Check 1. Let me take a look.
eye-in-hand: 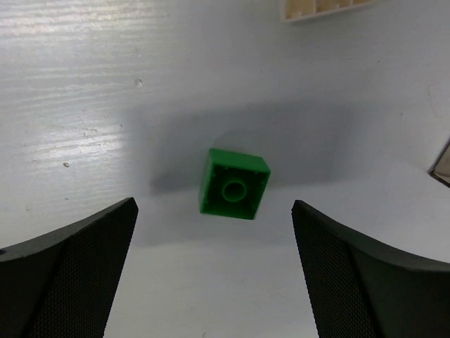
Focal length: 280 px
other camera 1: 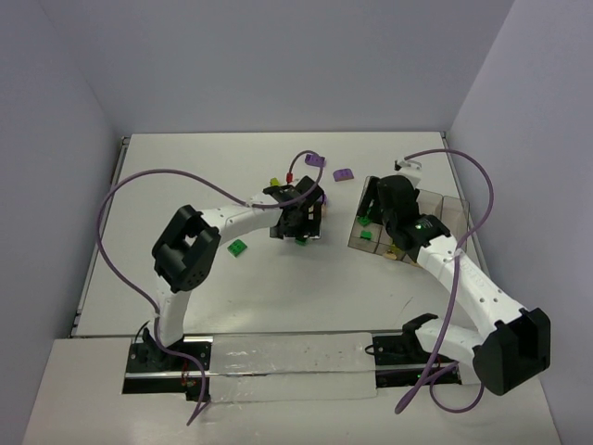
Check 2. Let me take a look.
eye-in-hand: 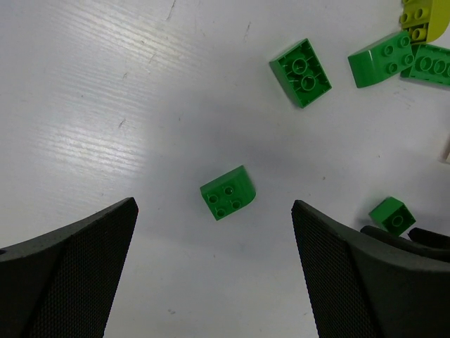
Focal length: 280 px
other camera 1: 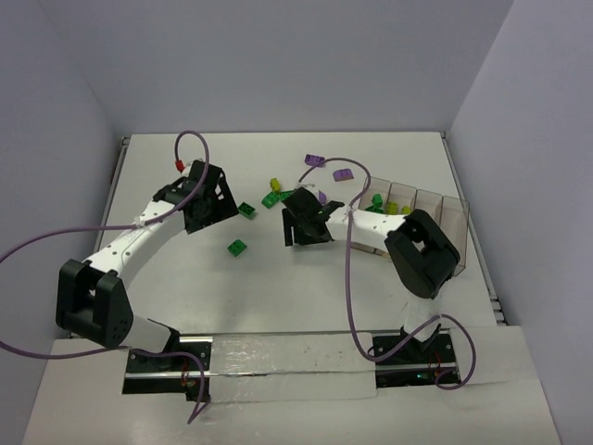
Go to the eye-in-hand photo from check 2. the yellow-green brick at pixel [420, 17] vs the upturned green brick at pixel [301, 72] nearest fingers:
The upturned green brick
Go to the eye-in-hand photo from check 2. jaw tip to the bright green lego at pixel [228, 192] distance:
10.5 cm
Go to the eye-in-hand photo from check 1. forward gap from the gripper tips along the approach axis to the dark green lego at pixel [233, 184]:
1.3 cm
